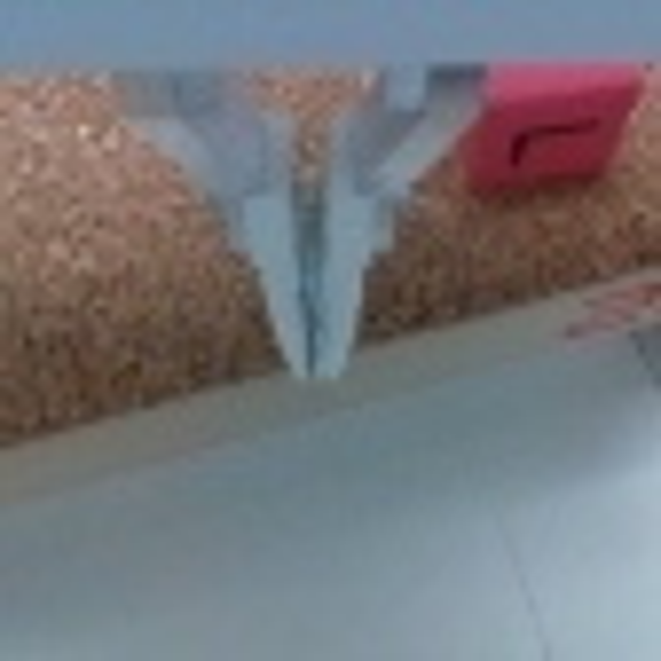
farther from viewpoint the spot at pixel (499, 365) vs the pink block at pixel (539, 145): The spot at pixel (499, 365).
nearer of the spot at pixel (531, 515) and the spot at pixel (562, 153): The spot at pixel (562, 153).
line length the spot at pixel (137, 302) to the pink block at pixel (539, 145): 10.3 centimetres.
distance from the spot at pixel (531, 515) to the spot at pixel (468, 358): 8.7 centimetres.
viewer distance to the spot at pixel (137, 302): 19.8 centimetres.
